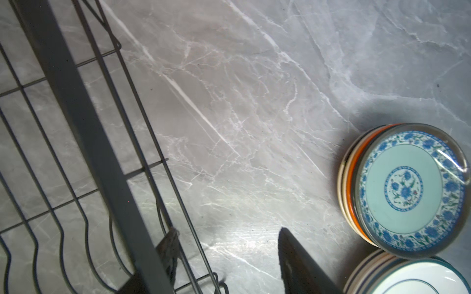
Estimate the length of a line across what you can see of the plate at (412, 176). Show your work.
Physical span ≈ 15.1 cm
Opposite edges: (412, 124), (412, 258)
Apparent span = 258 - 124 = 134 px
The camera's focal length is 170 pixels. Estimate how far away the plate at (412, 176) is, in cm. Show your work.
Distance from the camera = focal length × physical span / apparent span = 170 × 15.1 / 134 = 19.2 cm
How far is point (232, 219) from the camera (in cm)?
21.5
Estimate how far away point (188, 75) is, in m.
0.204
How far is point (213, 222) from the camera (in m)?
0.212
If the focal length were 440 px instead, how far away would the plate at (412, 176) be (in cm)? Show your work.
Distance from the camera = focal length × physical span / apparent span = 440 × 15.1 / 134 = 49.6 cm
